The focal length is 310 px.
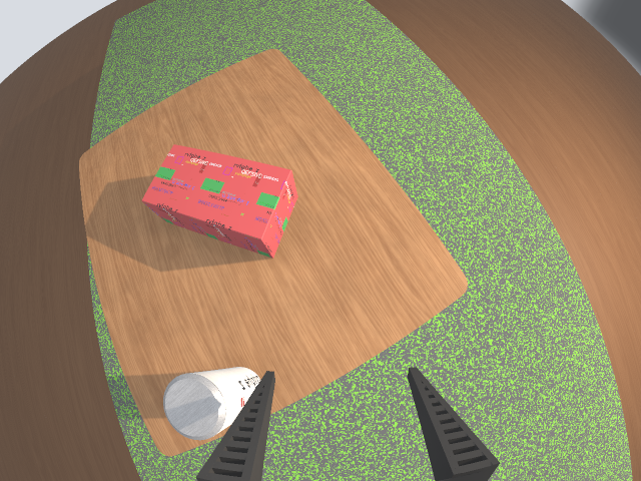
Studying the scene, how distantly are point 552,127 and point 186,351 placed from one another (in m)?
2.17

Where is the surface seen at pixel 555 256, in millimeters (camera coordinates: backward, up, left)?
(-349, -22, -334)

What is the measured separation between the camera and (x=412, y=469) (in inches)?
10.70

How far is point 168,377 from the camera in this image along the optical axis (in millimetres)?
319

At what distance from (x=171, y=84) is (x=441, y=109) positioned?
1.627 feet

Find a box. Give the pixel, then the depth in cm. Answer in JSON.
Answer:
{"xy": [223, 197], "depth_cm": 32.5}

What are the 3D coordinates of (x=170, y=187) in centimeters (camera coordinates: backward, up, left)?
(-33.4, 6.3, 17.9)

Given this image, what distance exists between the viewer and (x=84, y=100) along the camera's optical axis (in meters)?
1.78

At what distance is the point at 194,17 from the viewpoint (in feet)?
1.96

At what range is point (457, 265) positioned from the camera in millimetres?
353

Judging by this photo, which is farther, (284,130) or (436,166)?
(284,130)

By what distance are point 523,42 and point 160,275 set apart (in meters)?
2.94

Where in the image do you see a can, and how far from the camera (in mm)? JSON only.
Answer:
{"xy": [207, 400], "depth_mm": 190}

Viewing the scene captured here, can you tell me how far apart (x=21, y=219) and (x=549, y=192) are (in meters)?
3.33

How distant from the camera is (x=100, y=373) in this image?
109.7cm

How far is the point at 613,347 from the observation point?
1005 mm

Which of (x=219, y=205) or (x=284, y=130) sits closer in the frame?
(x=219, y=205)

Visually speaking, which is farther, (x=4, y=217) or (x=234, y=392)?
(x=4, y=217)

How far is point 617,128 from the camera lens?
4.892 ft
